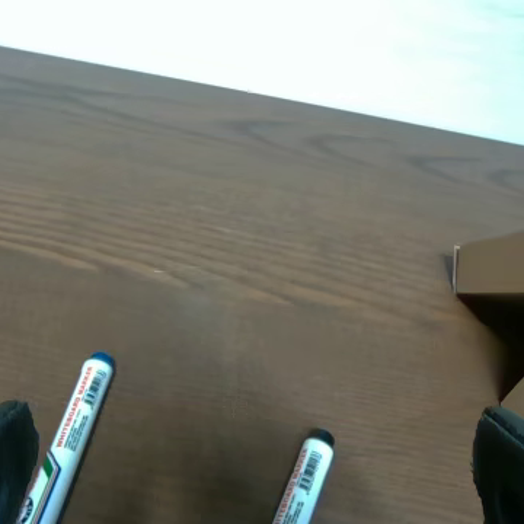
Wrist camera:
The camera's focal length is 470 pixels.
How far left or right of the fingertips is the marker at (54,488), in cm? 8.5 cm to the left to line up with the marker at (54,488).
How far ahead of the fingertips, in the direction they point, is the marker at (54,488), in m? It's 0.069 m.
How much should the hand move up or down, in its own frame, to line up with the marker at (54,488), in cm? The gripper's vertical error to the marker at (54,488), expressed in its own frame, is 10.6 cm down.
